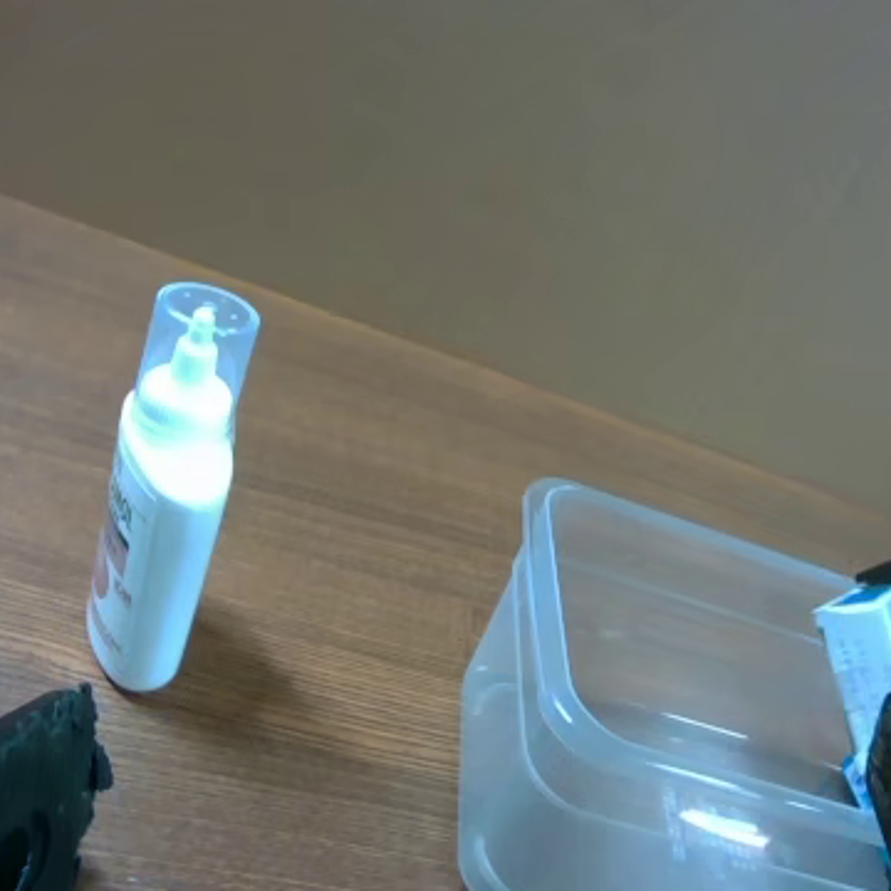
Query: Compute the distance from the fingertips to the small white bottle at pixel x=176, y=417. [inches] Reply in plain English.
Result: Around 6.8 inches, I'd say.
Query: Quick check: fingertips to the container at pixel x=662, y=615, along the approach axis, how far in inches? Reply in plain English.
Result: Something like 8.3 inches.
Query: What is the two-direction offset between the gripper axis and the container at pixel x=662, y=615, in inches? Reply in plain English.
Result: Move 2.9 inches to the right and 5.7 inches down.
